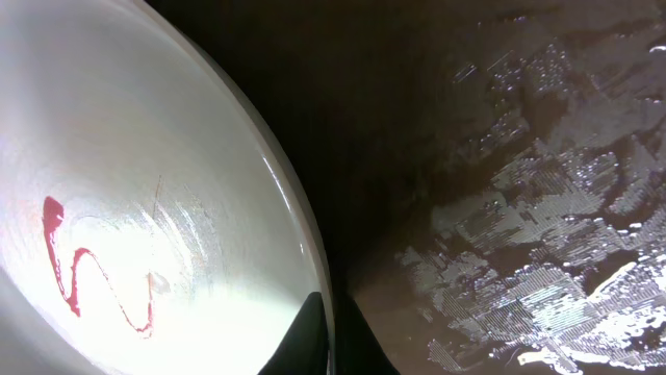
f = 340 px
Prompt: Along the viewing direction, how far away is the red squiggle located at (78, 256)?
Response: 5.4 inches

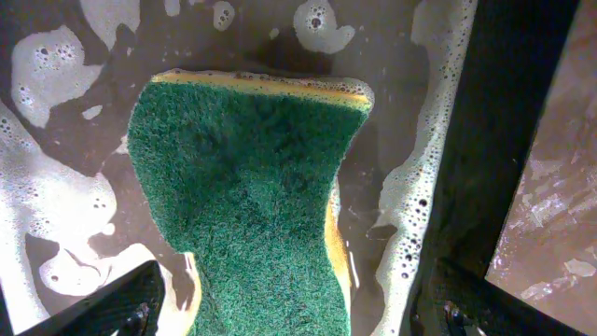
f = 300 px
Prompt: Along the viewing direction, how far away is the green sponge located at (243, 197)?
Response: 3.7 inches

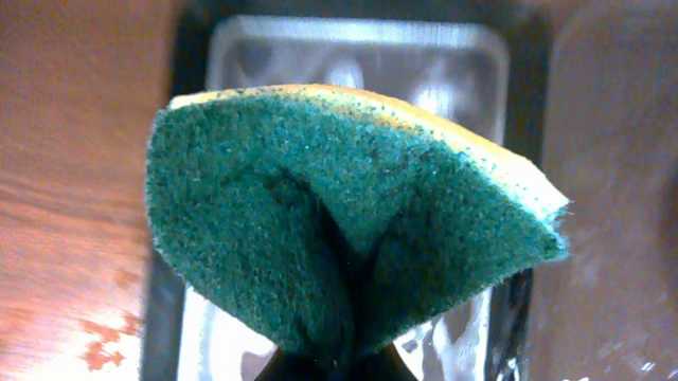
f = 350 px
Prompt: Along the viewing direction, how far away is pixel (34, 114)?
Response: 10.1 inches

